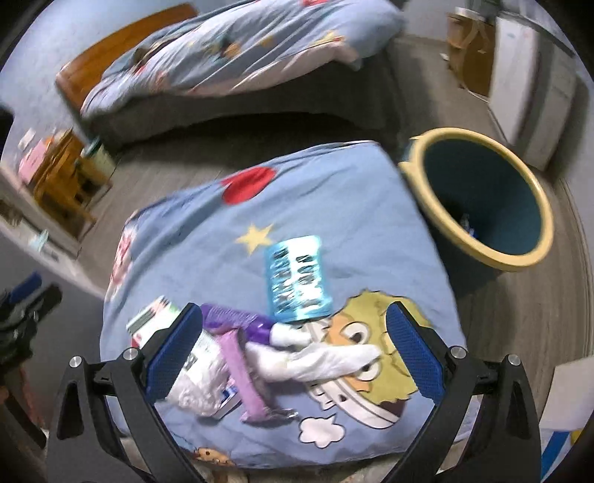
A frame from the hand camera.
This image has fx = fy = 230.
Which one's further back, the point at (381, 349) or the point at (184, 264)?
Answer:
Of the point at (381, 349) and the point at (184, 264), the more distant from the viewpoint is the point at (184, 264).
Of the point at (318, 165) and the point at (343, 71), which has the smaller depth?
Answer:
Of the two, the point at (318, 165) and the point at (343, 71), the one nearest the camera is the point at (318, 165).
Distance between the point at (381, 349) and the point at (343, 71) please
Answer:
The segment joining the point at (381, 349) and the point at (343, 71) has a length of 0.563 m.
Q: distance between the point at (192, 173) and the point at (318, 165)?
Answer:
The distance of the point at (192, 173) from the point at (318, 165) is about 0.687 m.
the point at (431, 159) or the point at (192, 173) nearer to camera
Answer:
Between the point at (192, 173) and the point at (431, 159), the nearer to the camera turns out to be the point at (431, 159).
distance from camera to the point at (240, 105)?
Answer:
The range from the camera to the point at (240, 105) is 0.648 m.
Between the point at (431, 159) and the point at (184, 264), how far is it?
Answer:
The real-world distance between the point at (184, 264) and the point at (431, 159) is approximately 0.421 m.
